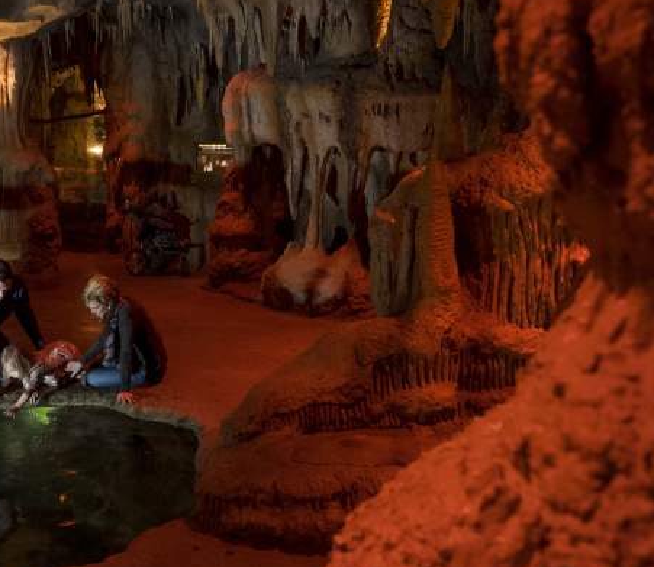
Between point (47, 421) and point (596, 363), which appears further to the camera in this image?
point (47, 421)

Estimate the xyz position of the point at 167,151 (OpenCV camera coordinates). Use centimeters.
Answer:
(-338, -279, 1564)

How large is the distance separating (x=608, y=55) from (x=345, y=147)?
31.1 ft

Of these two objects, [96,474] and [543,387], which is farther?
[96,474]

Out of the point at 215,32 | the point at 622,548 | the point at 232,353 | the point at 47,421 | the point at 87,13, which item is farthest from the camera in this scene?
the point at 87,13

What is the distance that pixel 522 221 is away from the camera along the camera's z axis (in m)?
4.38

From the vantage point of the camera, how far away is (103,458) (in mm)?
5141

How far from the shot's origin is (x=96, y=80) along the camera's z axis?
16.7 meters

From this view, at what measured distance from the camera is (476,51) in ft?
32.9

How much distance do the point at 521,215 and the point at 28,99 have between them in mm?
12166

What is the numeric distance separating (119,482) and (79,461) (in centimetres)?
43

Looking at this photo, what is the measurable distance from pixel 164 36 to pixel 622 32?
1510 cm

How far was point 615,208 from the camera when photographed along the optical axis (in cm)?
143

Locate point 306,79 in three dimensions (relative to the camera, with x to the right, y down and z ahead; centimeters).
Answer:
(-30, -296, 1077)

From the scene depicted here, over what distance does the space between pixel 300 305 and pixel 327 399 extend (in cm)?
602

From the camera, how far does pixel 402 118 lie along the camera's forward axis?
10.1 m

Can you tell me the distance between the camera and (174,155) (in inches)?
615

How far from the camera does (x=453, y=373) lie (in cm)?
466

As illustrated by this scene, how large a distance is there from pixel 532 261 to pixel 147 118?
12.6 m

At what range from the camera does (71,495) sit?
4.58 metres

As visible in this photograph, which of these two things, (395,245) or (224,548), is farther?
(395,245)

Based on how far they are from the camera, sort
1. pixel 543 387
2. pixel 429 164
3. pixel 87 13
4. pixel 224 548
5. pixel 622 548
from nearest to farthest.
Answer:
pixel 622 548 → pixel 543 387 → pixel 224 548 → pixel 429 164 → pixel 87 13

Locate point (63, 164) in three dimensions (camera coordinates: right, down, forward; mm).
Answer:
(-7960, -3586, 22097)
